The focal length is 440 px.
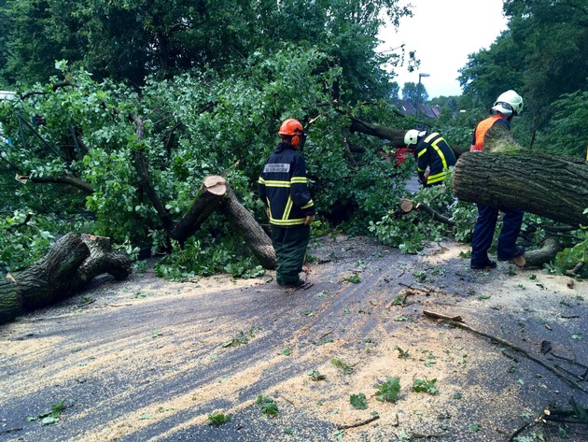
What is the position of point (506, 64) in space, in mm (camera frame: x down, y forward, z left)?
(-10203, 28750, -13817)

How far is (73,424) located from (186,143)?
4.15 m

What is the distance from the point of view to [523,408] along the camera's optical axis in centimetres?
226

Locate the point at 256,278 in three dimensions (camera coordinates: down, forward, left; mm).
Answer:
(629, 4883, 418)

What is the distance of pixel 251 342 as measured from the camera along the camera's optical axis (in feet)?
10.5

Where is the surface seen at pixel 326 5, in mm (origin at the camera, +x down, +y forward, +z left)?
(-6027, 12352, -900)

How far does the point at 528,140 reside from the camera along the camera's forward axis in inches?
704

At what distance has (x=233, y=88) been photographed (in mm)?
6656

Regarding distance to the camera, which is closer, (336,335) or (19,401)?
(19,401)

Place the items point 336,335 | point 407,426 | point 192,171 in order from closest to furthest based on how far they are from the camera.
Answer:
point 407,426 → point 336,335 → point 192,171

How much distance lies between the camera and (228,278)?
4.91 metres

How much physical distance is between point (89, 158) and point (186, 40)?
8503mm

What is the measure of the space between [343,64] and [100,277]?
10.0 meters

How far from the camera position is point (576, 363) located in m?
2.69

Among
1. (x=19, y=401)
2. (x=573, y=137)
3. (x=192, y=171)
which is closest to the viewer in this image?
(x=19, y=401)

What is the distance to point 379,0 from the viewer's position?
19766 mm

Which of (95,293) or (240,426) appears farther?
(95,293)

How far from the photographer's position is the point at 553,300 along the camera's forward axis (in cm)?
368

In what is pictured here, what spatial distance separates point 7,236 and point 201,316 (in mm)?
2298

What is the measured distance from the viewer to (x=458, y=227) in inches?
230

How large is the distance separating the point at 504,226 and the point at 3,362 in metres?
4.45

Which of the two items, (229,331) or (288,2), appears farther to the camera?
(288,2)

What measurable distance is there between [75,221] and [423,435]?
5815mm
